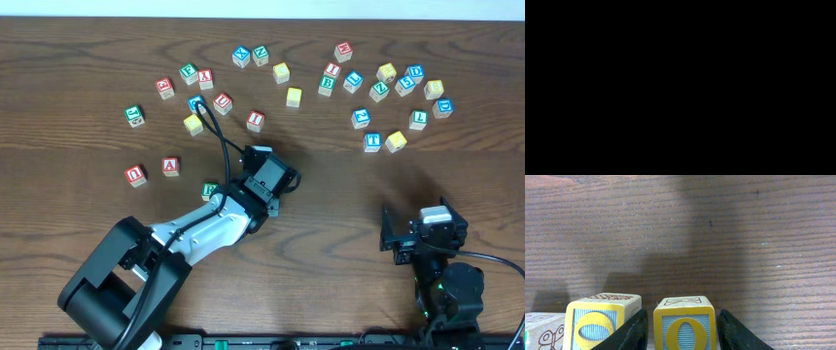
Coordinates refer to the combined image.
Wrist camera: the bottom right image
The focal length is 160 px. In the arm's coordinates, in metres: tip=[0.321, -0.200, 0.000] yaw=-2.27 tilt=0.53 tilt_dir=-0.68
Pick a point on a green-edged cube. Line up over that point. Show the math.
Green-edged cube: at (542, 330)
Going straight down, the gripper lands at: (680, 318)
Gap right in the picture ~ -0.075 m
Gap up in the picture ~ -0.006 m
Picture right, in the arm's axes = (cos(yaw), sin(yaw)) = (cos(-2.27), sin(-2.27)) = (-0.644, -0.765)
Picture up, in the arm's axes = (-sin(yaw), cos(yaw)) = (0.765, -0.644)
Move = gap right * picture right + gap up * picture up = -0.075 * (-0.644, -0.765) + (-0.006) * (0.765, -0.644) = (0.044, 0.061) m
Target = tip + move = (0.321, -0.200) + (0.044, 0.061) = (0.365, -0.139) m
Length of the move = sqrt(0.044**2 + 0.061**2) = 0.075 m
Lined up before the move (within 0.02 m)? 0.075 >= 0.02, so no
